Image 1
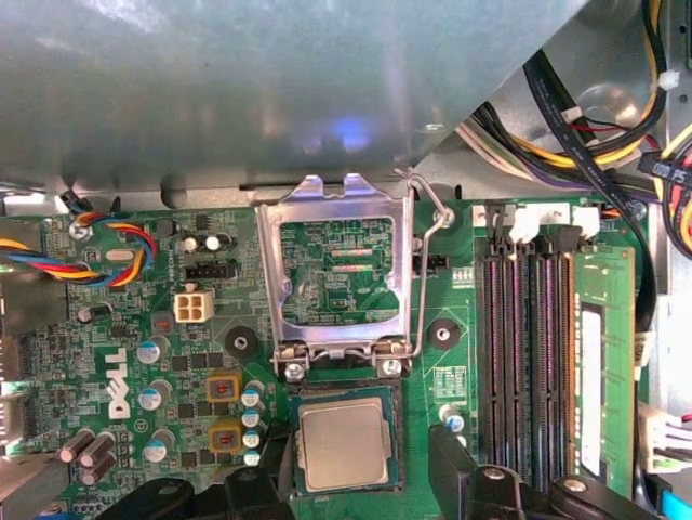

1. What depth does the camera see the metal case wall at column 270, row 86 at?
Approximately 2.5 inches.
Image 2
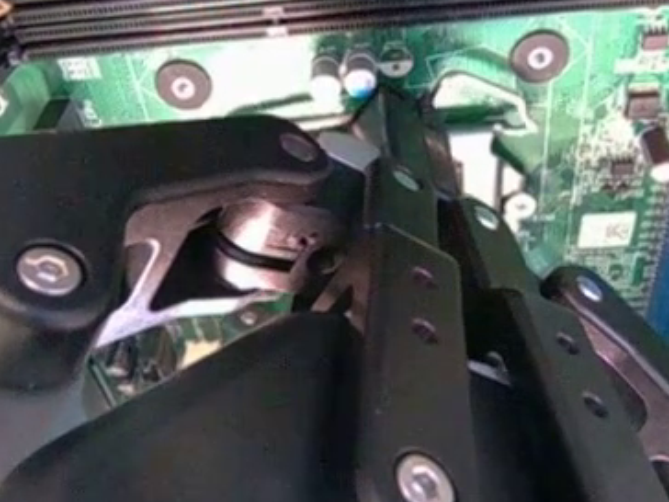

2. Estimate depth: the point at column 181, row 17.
Approximately 5.4 inches.
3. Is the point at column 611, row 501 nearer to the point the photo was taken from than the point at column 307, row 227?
Yes.
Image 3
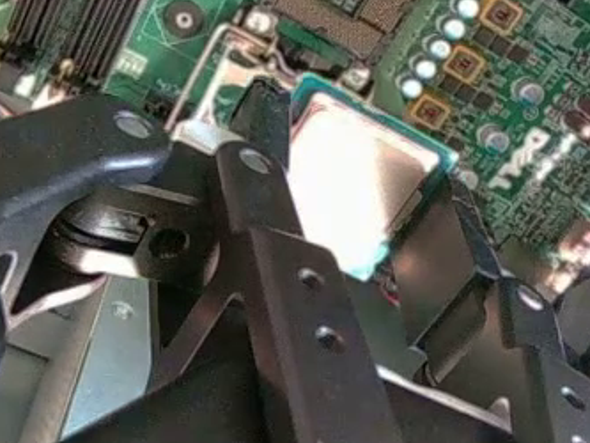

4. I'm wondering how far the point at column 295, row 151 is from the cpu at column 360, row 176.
Approximately 0.6 inches.
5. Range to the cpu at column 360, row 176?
Approximately 5.9 inches.
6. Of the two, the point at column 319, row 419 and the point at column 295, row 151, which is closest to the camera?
The point at column 319, row 419.
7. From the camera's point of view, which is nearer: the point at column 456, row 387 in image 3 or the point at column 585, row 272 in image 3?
The point at column 456, row 387 in image 3.
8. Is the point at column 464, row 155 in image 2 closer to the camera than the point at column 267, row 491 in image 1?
No.
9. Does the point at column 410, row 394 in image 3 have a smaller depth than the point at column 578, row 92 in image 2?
Yes.
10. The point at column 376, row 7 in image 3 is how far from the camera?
Approximately 8.4 inches.
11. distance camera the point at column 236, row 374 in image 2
Approximately 3.1 inches.
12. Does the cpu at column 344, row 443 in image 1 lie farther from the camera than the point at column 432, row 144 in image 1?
Yes.
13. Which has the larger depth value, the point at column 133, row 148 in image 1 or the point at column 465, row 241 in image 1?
The point at column 465, row 241 in image 1.
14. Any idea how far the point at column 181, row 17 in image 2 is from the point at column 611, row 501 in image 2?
Approximately 4.3 inches.
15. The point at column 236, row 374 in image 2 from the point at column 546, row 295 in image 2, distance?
Approximately 2.4 inches.
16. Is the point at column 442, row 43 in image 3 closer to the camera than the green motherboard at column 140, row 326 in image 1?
No.
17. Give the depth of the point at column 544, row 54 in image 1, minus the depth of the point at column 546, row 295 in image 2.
1.9 inches.
